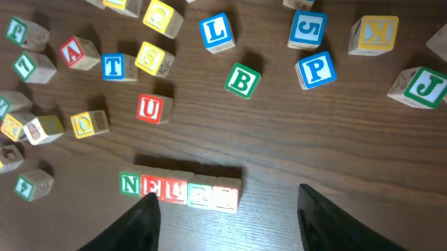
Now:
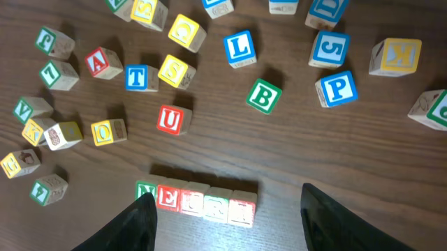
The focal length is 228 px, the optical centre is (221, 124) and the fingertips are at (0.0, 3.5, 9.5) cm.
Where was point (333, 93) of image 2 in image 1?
[311, 74]
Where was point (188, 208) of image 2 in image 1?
[173, 196]
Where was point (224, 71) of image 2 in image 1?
[203, 57]
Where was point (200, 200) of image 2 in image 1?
[184, 188]
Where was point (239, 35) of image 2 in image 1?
[214, 19]
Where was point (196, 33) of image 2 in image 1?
[171, 17]
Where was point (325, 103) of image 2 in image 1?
[304, 85]
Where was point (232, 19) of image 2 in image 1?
[209, 2]
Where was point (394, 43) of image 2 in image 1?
[371, 21]
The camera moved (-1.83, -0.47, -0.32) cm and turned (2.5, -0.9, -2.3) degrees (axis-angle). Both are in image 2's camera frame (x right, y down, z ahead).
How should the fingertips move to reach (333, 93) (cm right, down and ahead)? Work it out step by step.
Same point in image 1: (311, 74)
Lens distortion: small
Corrected for the turn = (311, 74) rotated by (-2.5, 0.9, 2.3) degrees = (316, 88)
Disparity in x = 316 - 333 = -17 px
Pixels from centre = 316 - 221 = 95 px
Depth = (focal length * move right - pixels from centre * move ahead) / disparity = (228 * (-1.83) - 95 * (-0.32)) / (-17) = (-417.24 - (-30.4)) / (-17) = -386.84 / (-17) = 22.8 cm
Right of the camera = (x - centre x) * depth / focal length = (333 - 221) * 22.8 / 228 = 11.2 cm
Down from the camera = (y - centre y) * depth / focal length = (93 - 124) * 22.8 / 228 = -3.1 cm
Offset = (right, down, depth) - fingertips = (11.2, -3.1, 22.8) - (0.0, 3.5, 9.5) = (11.2, -6.6, 13.3) cm
Is that point where the fingertips would close? no
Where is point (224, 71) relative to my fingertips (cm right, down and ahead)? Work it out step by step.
Same point in image 1: (203, 57)
Lens distortion: small
Corrected for the turn = (203, 57) rotated by (-2.5, 0.9, 2.3) degrees = (209, 67)
Disparity in x = 209 - 224 = -15 px
Pixels from centre = 209 - 221 = -12 px
Depth = (focal length * move right - pixels from centre * move ahead) / disparity = (228 * (-1.83) - (-12) * (-0.32)) / (-15) = (-417.24 - 3.84) / (-15) = -421.08 / (-15) = 28.1 cm
Right of the camera = (x - centre x) * depth / focal length = (224 - 221) * 28.1 / 228 = 0.4 cm
Down from the camera = (y - centre y) * depth / focal length = (71 - 124) * 28.1 / 228 = -6.5 cm
Offset = (right, down, depth) - fingertips = (0.4, -6.5, 28.1) - (0.0, 3.5, 9.5) = (0.4, -10.0, 18.6) cm
Is that point where the fingertips would close? no
